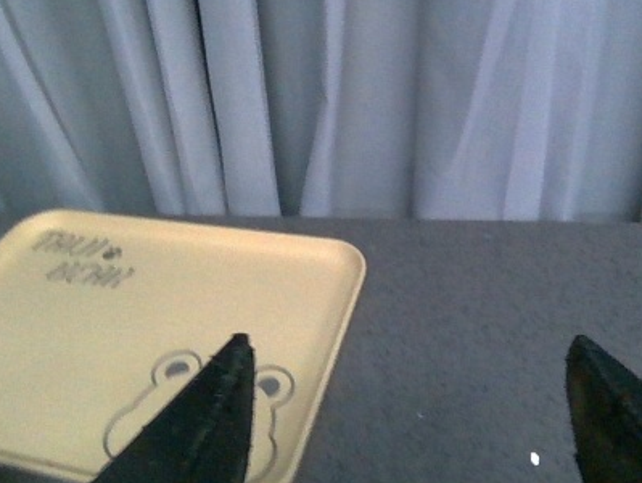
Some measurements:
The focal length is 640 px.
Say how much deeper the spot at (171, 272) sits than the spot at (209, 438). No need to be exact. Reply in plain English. Relative to the spot at (209, 438), the spot at (171, 272) is further back by 438 mm.
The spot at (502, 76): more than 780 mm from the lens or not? no
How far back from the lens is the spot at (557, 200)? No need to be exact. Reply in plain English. From the lens, the spot at (557, 200) is about 508 mm away.
